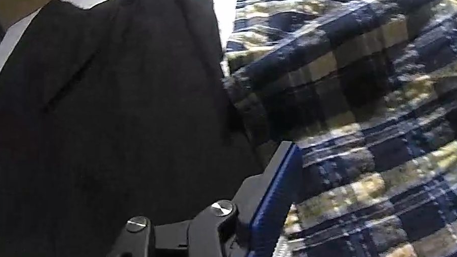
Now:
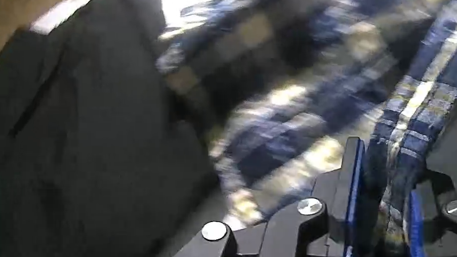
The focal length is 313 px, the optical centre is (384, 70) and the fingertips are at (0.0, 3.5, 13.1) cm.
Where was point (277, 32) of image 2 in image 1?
[341, 69]
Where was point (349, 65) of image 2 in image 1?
[404, 110]
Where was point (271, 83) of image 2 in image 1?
[328, 113]
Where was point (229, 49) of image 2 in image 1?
[294, 79]
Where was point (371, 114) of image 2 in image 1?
[418, 161]
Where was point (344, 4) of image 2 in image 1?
[406, 51]
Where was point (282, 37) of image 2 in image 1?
[345, 74]
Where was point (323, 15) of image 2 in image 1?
[386, 60]
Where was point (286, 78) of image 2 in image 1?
[342, 111]
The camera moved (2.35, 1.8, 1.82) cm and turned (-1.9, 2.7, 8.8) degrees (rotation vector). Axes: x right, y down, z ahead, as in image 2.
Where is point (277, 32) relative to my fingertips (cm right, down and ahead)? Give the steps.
In image 1: (341, 69)
Lens distortion: too large to triangulate
Estimated depth ~ 16.6 cm
Right of the camera ~ -5.9 cm
Down from the camera ~ -2.1 cm
From the fingertips = (right, down, depth) - fingertips = (-5.9, -2.1, 16.6) - (0.0, 3.5, 13.1) = (-5.9, -5.6, 3.5) cm
Between the fingers? no
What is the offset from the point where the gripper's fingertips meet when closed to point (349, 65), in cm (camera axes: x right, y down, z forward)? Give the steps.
In image 1: (404, 110)
Lens distortion: small
Without the rotation = (404, 110) rotated by (1.9, -2.7, -8.8) degrees = (394, 97)
Disparity in x = 394 - 349 = 45 px
Pixels from centre = 394 - 384 = 10 px
Depth = (focal length * move right - pixels from centre * move ahead) / disparity = (313 * 2.35 - 10 * 1.82) / 45 = (735.55 - 18.2) / 45 = 717.35 / 45 = 15.9 cm
Right of the camera = (x - centre x) * depth / focal length = (349 - 384) * 15.9 / 313 = -1.8 cm
Down from the camera = (y - centre y) * depth / focal length = (65 - 70) * 15.9 / 313 = -0.3 cm
From the fingertips = (right, down, depth) - fingertips = (-1.8, -0.3, 15.9) - (0.0, 3.5, 13.1) = (-1.8, -3.8, 2.8) cm
Between the fingers? no
